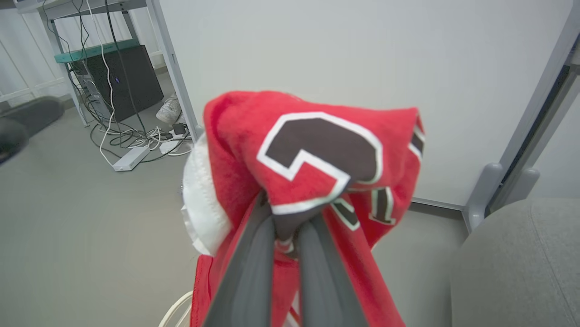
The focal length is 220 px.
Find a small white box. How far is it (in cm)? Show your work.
Position in the image: (137, 153)
Opposite edges: (118, 171), (145, 146)
Apparent size = sqrt((145 - 118)^2 + (171 - 146)^2) = 37 px
Physical size: about 19.1 cm
Depth = focal length * physical size / apparent size = 220 * 19.1 / 37 = 113.6 cm
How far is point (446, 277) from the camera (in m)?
0.550
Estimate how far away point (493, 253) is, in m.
0.315
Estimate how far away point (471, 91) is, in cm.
46.8
